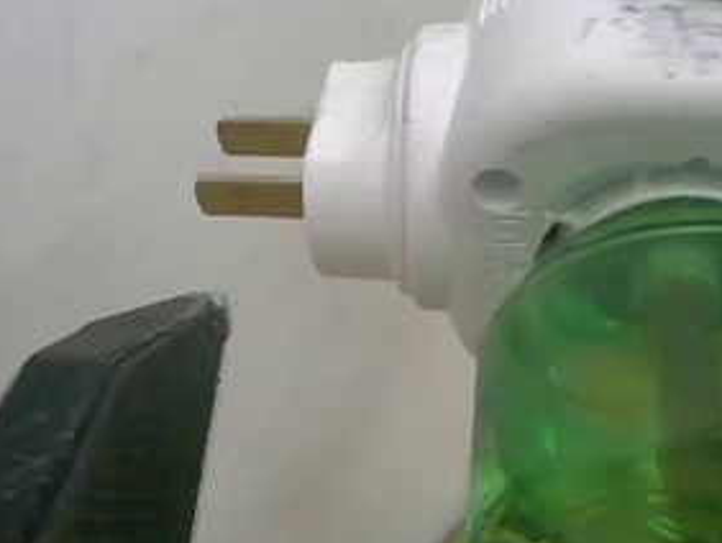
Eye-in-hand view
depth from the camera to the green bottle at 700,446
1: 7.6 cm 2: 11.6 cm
1

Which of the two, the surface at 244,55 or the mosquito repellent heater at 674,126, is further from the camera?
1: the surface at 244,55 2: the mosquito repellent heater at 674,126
1

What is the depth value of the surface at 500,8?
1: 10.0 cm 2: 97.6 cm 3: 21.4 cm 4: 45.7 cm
1

